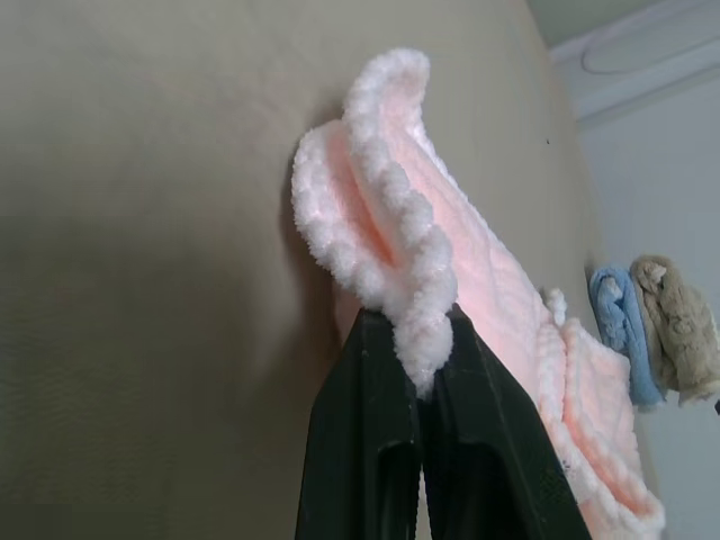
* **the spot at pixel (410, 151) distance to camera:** 0.138 meters
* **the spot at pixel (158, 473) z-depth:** 0.074 meters
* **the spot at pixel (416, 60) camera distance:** 0.132 meters
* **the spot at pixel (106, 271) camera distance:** 0.074 meters
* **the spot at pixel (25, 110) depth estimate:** 0.070 meters
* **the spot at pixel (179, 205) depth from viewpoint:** 0.089 meters
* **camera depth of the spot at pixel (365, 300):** 0.089 meters
